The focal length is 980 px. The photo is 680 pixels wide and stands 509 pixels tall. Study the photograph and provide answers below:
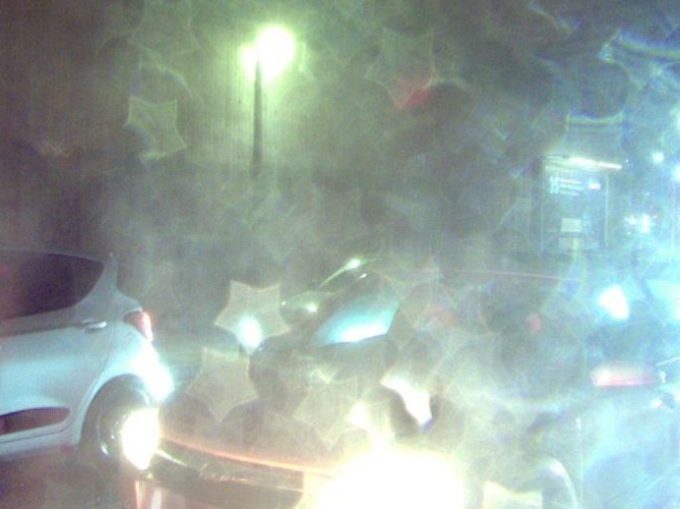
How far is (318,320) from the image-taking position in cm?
503

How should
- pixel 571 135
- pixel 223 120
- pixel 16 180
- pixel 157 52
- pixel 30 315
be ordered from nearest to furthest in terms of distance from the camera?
1. pixel 30 315
2. pixel 16 180
3. pixel 157 52
4. pixel 223 120
5. pixel 571 135

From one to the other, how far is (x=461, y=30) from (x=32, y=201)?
997 cm

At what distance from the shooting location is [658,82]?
26.1 m

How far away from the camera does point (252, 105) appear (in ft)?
54.2

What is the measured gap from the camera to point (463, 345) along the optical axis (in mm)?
5606

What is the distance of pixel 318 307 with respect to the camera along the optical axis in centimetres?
522

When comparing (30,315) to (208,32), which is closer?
(30,315)

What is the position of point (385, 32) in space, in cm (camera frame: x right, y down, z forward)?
(83, -414, 1948)

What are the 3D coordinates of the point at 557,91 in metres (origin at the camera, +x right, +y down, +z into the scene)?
(5.44, -4.06, 26.88)

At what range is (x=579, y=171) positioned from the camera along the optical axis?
87.2 feet

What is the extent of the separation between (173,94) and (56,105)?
231 centimetres

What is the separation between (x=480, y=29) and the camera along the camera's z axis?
19123 mm

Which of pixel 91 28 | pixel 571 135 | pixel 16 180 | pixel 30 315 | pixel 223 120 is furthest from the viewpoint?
pixel 571 135

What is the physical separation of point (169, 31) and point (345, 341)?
10739 mm

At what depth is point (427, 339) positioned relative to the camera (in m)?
5.69

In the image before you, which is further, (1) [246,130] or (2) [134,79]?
(1) [246,130]

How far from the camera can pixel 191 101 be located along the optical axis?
1538 centimetres

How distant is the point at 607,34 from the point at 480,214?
4647mm

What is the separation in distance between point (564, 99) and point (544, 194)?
3.43 metres

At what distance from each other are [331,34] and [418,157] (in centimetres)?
317

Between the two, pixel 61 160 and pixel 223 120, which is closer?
pixel 61 160

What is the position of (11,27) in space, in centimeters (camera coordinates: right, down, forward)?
(-441, -297, 1261)
